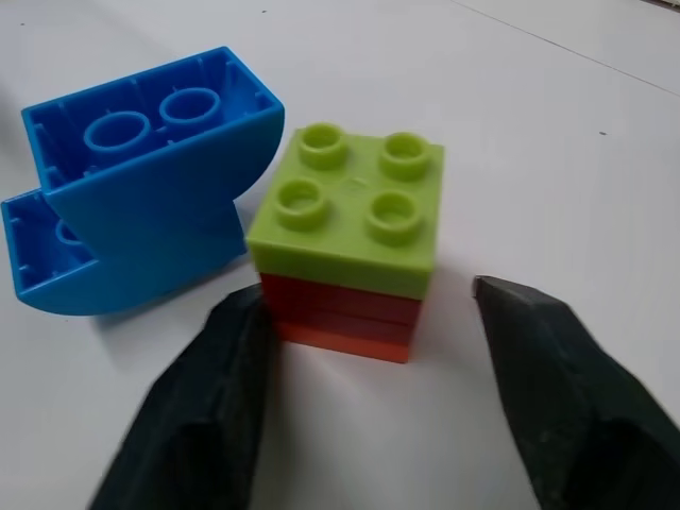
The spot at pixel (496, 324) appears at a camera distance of 9.0cm.
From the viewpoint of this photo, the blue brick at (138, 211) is 8.4cm away.
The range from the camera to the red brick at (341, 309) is 8.3cm.
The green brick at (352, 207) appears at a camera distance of 7.7cm.
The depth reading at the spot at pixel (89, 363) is 10.0cm.
